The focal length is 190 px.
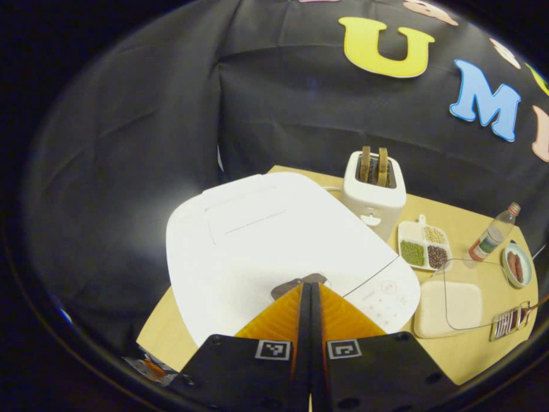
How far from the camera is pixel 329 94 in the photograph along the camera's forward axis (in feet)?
1.826

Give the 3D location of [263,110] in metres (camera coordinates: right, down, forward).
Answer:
(-0.062, -0.454, 0.705)

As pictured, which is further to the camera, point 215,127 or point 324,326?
point 215,127

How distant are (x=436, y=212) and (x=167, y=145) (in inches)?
41.48

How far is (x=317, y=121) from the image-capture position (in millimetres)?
647

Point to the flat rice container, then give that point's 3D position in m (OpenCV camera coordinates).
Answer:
[449, 299], at (0.399, 0.261, 0.246)

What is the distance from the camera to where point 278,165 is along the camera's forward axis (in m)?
0.852

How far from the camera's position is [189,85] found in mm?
551

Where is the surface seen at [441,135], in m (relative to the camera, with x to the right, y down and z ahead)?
(0.591, -0.303, 0.440)

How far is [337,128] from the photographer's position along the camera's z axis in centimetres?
63.0

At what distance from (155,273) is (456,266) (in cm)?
112.9

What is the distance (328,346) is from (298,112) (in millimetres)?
768

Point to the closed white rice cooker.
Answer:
[265,240]

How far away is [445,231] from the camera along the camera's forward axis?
0.432 meters

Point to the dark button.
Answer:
(290, 285)

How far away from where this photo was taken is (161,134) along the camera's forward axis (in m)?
0.565

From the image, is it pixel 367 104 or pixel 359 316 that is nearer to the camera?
pixel 359 316

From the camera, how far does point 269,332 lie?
0.262 ft

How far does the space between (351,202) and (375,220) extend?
0.250 feet

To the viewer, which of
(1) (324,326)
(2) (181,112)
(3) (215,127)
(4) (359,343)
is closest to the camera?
(4) (359,343)
